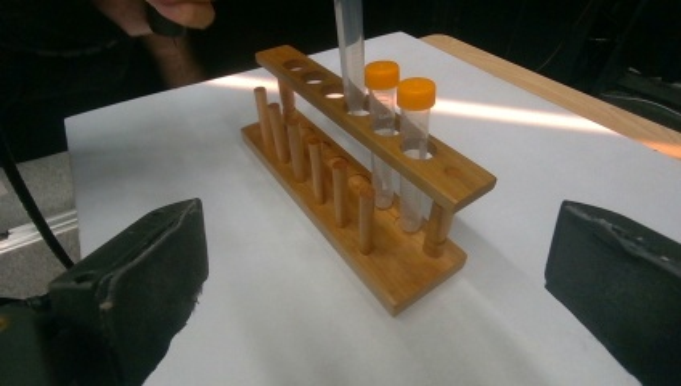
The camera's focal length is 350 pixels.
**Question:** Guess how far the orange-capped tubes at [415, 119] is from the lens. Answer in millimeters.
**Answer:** 195 mm

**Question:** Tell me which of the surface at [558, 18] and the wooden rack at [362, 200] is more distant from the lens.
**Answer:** the surface at [558, 18]

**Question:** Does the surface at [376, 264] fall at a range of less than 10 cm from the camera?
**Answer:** no

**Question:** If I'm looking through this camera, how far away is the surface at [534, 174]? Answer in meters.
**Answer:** 0.323 m

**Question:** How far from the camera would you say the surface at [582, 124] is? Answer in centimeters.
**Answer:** 38.0 cm

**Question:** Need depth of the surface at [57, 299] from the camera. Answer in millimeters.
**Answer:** 53 mm

